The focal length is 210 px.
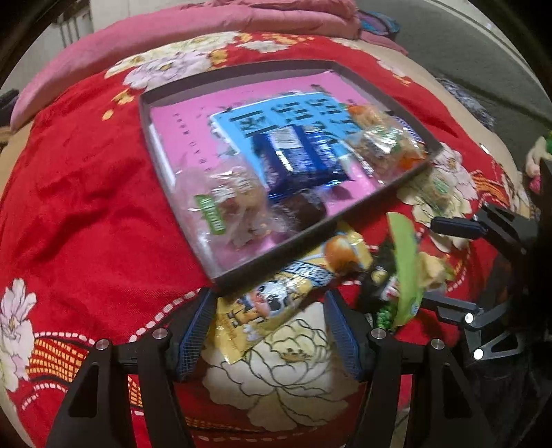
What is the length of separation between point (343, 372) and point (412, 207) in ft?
0.53

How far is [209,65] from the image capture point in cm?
24.4

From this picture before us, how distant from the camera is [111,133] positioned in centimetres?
16.7

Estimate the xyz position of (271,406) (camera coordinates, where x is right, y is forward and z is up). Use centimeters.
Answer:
(0.0, 9.0, -9.4)

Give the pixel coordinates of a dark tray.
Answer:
(145, 103)

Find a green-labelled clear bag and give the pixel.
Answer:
[403,265]

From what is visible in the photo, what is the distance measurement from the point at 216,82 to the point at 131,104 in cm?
11.9

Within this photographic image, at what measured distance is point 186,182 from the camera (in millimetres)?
93

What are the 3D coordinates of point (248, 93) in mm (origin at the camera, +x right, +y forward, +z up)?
(-28, 218, 175)

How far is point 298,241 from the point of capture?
0.382 ft

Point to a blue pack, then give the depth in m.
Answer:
(300, 155), 0.148 m

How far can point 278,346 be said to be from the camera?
111mm

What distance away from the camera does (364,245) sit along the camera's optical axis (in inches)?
5.18

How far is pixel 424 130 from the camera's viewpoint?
0.669ft

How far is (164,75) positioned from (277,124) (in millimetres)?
221

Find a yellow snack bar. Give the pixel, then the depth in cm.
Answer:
(276, 299), 11.1 cm

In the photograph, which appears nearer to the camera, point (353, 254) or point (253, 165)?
point (353, 254)

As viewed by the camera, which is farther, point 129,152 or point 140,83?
point 140,83

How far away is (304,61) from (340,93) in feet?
0.25

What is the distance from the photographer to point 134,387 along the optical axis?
8.6 centimetres

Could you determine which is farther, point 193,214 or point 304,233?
point 304,233
